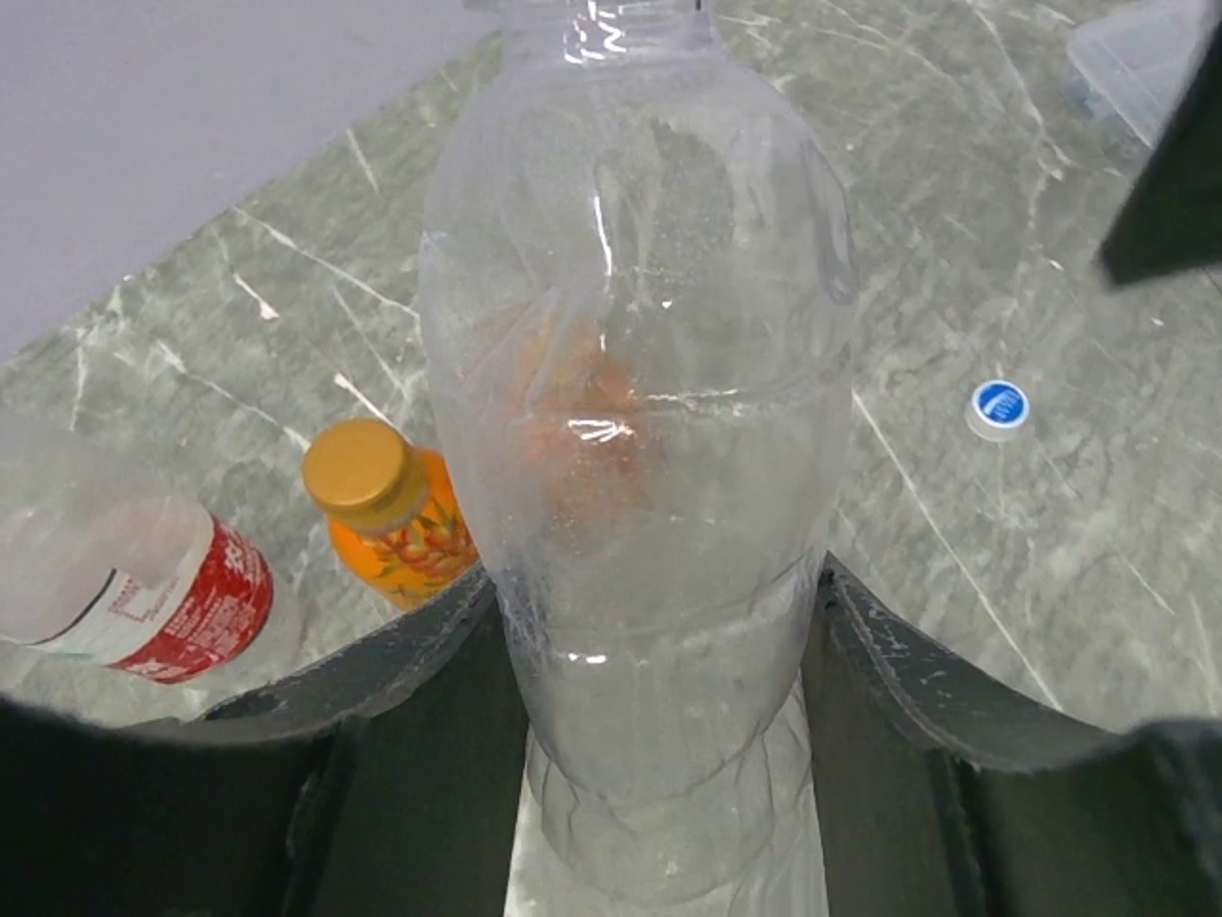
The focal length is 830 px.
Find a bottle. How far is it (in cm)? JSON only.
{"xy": [69, 558], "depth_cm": 27.0}
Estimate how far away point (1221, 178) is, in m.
0.206
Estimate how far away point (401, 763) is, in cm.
7.6
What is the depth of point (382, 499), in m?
0.312
